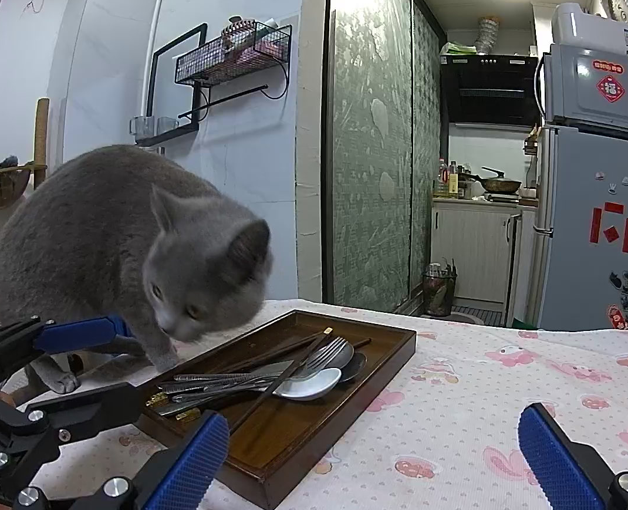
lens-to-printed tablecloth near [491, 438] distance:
0.24 m.
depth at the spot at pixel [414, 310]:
2.12 m.
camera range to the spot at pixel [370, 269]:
1.59 m.
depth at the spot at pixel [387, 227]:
1.72 m.
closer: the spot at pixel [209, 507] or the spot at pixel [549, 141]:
The spot at pixel [209, 507].
